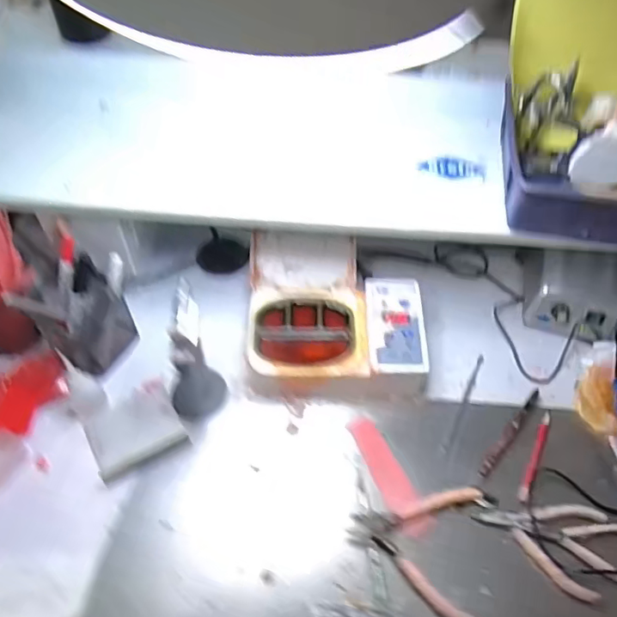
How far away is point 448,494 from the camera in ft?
1.80

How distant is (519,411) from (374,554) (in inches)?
9.07

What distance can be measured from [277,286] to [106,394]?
0.723 feet

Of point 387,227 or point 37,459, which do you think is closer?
point 37,459

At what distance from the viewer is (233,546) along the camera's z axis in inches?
20.91

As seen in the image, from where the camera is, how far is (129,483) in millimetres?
558

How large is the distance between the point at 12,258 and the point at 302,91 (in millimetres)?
376

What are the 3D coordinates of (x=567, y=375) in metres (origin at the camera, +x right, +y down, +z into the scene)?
(0.302, 0.078, 0.650)

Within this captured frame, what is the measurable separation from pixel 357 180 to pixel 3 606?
1.909ft

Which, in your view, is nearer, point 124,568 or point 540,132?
point 124,568

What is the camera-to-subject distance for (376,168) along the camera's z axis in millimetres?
715

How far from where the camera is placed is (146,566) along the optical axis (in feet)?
1.70

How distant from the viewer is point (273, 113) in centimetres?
68.0

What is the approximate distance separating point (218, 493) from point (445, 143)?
1.587 ft

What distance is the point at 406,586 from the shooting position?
510 mm

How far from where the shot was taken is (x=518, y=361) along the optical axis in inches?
26.20

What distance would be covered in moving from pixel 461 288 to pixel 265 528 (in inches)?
14.92

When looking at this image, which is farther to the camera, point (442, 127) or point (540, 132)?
point (442, 127)

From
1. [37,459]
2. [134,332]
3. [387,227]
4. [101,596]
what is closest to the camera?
[101,596]

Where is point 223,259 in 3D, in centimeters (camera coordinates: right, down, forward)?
(-10.9, -6.4, 71.9)

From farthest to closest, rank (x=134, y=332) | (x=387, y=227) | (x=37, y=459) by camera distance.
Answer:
(x=387, y=227), (x=134, y=332), (x=37, y=459)

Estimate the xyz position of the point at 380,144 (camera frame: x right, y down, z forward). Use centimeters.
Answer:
(9.0, -20.6, 70.3)

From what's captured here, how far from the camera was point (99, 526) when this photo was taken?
53.6cm
